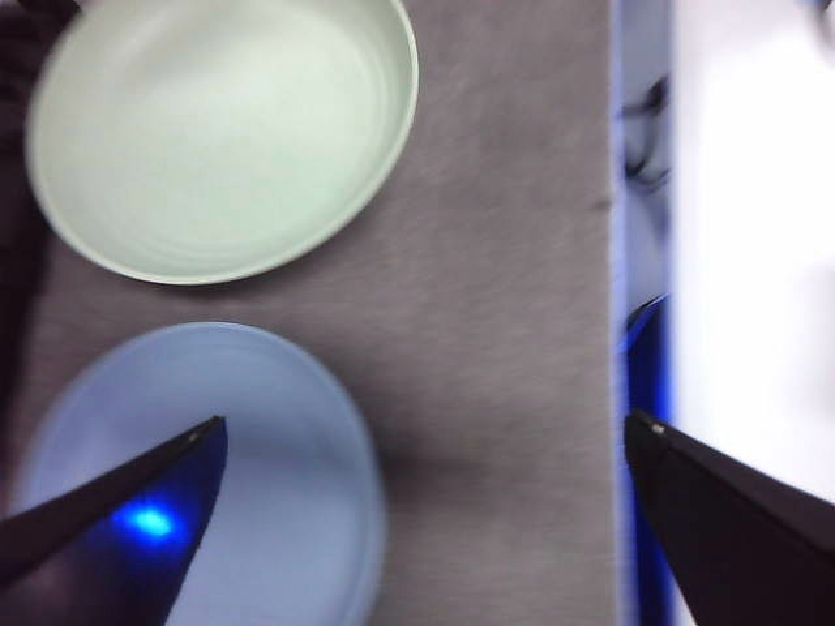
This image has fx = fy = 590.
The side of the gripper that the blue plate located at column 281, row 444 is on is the left.
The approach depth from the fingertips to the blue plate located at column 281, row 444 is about 158 mm.
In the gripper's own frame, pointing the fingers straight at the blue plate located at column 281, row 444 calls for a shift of 78 mm to the left and 105 mm down.
